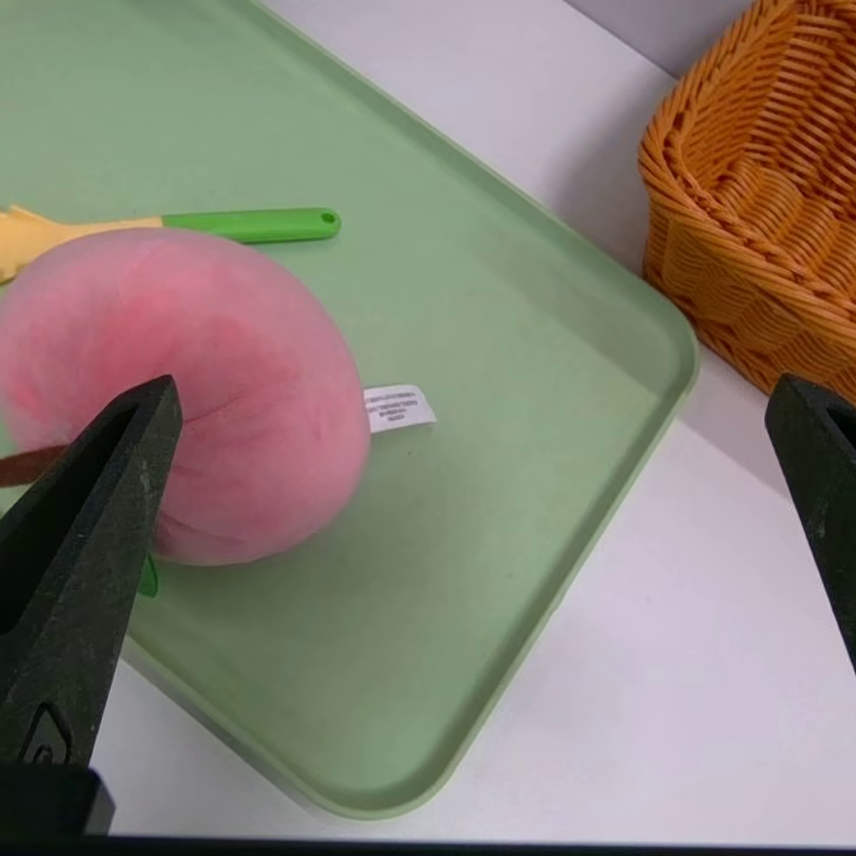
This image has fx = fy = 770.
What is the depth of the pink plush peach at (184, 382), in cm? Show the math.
Actual span ≈ 11.9 cm
Opposite edges: (31, 265), (343, 505)
Span in the image = √((343 - 31)² + (505 - 265)²) = 394 px
Depth = focal length × actual span / span in the image = 770 × 11.9 / 394 = 23.3 cm
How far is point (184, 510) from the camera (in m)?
0.224
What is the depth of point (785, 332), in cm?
32.1
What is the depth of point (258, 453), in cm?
22.3
